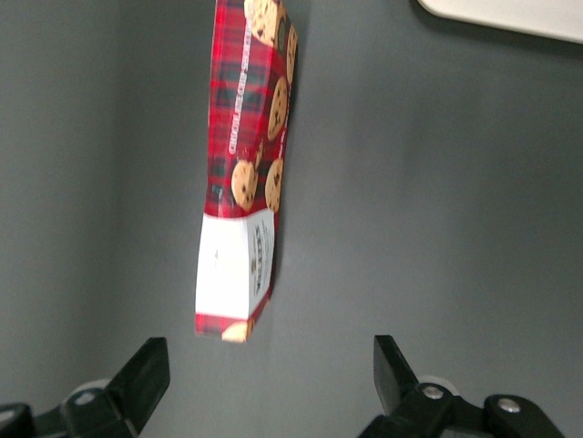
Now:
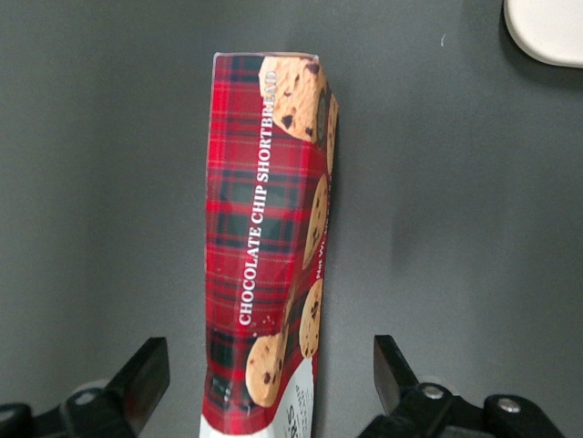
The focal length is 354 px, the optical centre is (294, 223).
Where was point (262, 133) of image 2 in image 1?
[245, 40]
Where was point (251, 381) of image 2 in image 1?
[234, 187]
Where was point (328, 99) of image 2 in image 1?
[287, 26]
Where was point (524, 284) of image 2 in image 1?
[415, 167]
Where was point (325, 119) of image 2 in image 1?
[285, 38]
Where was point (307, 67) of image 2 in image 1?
[272, 0]
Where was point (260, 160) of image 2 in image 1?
[243, 56]
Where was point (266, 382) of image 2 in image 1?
[243, 191]
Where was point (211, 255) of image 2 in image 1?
[213, 113]
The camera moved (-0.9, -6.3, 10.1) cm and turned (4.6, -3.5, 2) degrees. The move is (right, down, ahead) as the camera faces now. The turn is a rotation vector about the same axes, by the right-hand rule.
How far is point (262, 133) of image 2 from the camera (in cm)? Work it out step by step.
Same point in image 1: (245, 40)
Lens distortion: small
Without the rotation = (245, 40) rotated by (-4.6, 3.5, -2) degrees = (263, 77)
Disparity in y = 77 − 133 = -56 px
Pixels from centre = 77 − 223 = -146 px
Depth = (focal length × move down − pixels from centre × move ahead) ÷ disparity = (354 × (-6.3) − (-146) × 10.1) ÷ (-56) = (-2230.2 − (-1474.6)) ÷ (-56) = -755.6 ÷ (-56) = 13.5 cm
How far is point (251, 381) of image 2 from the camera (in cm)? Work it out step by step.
Same point in image 1: (234, 187)
Lens distortion: small
Without the rotation = (234, 187) rotated by (-4.6, 3.5, -2) degrees = (256, 217)
Disparity in y = 217 − 381 = -164 px
Pixels from centre = 217 − 223 = -6 px
Depth = (focal length × move down − pixels from centre × move ahead) ÷ disparity = (354 × (-6.3) − (-6) × 10.1) ÷ (-164) = (-2230.2 − (-60.6)) ÷ (-164) = -2169.6 ÷ (-164) = 13.2 cm
